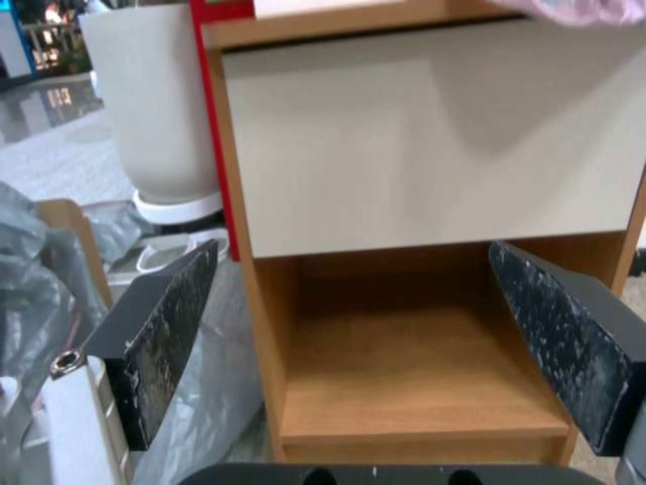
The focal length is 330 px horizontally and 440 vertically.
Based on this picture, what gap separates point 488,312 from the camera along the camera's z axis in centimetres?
54.9

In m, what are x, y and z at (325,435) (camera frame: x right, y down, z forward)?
(0.002, 0.186, 0.419)

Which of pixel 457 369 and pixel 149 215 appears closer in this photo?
pixel 457 369

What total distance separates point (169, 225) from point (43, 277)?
0.47 meters

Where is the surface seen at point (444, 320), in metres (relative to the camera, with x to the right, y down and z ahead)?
(0.204, 0.099, 0.550)

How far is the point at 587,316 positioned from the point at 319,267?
59.3 cm

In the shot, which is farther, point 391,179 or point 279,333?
point 279,333

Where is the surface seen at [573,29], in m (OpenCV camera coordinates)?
(0.187, -0.119, 0.242)

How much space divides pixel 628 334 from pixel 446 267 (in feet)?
1.98

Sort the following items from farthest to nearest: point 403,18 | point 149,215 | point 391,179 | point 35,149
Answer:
point 35,149 > point 149,215 > point 391,179 > point 403,18

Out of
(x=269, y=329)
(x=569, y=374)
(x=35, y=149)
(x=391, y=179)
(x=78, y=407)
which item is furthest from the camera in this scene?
(x=35, y=149)

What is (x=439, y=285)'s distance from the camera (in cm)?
61.3

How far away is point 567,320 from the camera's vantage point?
8.5 cm

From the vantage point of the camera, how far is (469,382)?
456 mm

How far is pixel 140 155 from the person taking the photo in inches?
35.15

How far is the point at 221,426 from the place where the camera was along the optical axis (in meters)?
0.44

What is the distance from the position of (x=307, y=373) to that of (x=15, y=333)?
47.3cm

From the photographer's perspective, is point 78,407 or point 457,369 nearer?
point 78,407

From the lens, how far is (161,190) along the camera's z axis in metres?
0.94

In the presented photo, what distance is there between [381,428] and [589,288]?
372 mm

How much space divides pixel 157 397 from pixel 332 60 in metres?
0.23

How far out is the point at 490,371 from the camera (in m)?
0.47

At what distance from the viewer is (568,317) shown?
0.09 m
